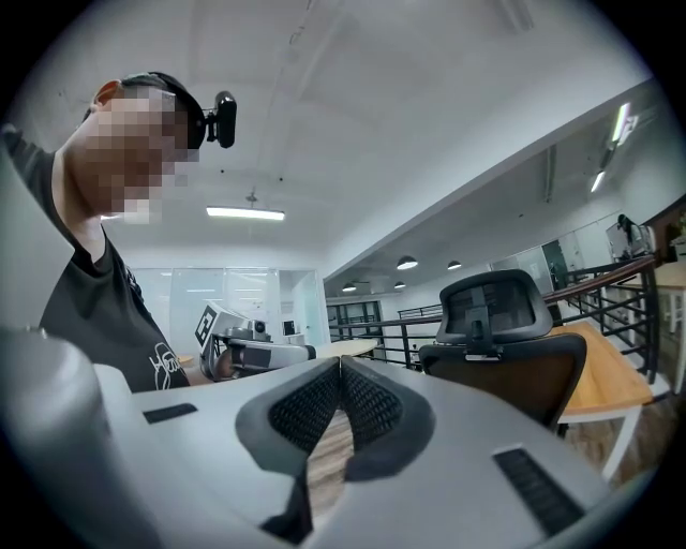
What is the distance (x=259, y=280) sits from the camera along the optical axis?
10.655ft

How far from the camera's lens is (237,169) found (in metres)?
2.254

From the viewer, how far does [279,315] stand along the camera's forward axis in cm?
319.2

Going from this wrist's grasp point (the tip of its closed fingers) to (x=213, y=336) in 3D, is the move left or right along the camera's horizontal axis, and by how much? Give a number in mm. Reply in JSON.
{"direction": "left", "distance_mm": 161}

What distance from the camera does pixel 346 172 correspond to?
271.1 cm

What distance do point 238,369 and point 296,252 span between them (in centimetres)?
380.7

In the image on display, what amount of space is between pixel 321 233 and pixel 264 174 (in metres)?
2.025

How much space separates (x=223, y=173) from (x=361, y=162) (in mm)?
2487

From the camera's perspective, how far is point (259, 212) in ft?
7.355

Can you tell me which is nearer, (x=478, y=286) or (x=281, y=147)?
(x=478, y=286)

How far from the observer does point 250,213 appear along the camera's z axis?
86.65 inches

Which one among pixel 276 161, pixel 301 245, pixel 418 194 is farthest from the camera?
pixel 301 245

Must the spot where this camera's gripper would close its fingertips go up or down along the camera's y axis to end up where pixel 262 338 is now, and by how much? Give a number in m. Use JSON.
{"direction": "down", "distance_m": 0.048}

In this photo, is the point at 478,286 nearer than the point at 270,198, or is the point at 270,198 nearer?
the point at 478,286

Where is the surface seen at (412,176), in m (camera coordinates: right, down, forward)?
(0.914, -1.313, 1.866)

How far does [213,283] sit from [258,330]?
364.7cm

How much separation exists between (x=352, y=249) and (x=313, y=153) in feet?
5.935

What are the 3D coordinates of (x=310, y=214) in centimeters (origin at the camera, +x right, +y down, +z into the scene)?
(-78.2, -142.0, 365.4)

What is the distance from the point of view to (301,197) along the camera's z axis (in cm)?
314.9

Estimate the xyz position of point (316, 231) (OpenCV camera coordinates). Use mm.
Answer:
(-702, -1156, 4142)

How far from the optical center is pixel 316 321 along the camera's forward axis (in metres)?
3.822

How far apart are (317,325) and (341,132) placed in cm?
388.5

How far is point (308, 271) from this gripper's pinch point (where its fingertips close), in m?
3.920

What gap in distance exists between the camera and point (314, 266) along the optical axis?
3.884m

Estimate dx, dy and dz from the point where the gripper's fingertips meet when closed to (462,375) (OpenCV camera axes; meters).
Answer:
(0.357, 0.244, 0.260)

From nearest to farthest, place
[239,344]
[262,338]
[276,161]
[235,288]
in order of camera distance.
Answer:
[239,344]
[262,338]
[276,161]
[235,288]

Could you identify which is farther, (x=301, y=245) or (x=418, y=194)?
(x=301, y=245)
